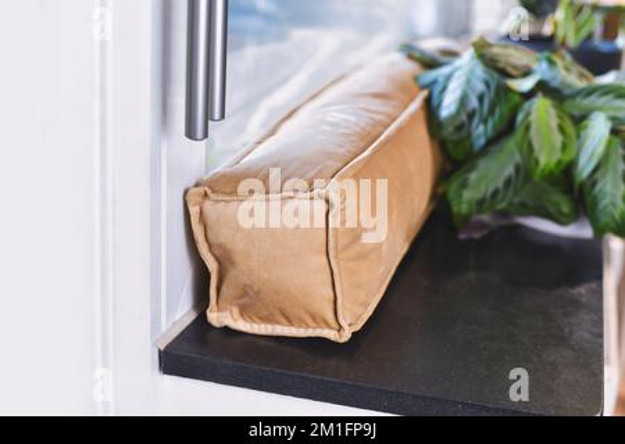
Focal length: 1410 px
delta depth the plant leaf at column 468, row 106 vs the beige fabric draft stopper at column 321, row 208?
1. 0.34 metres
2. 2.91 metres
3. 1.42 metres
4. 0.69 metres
1.

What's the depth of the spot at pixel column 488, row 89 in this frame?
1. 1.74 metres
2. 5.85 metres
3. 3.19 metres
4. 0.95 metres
1.

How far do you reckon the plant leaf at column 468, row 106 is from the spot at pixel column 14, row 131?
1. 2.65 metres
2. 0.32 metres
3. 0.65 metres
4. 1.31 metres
3.

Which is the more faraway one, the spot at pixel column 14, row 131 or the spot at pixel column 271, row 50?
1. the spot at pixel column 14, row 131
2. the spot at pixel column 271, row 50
2.

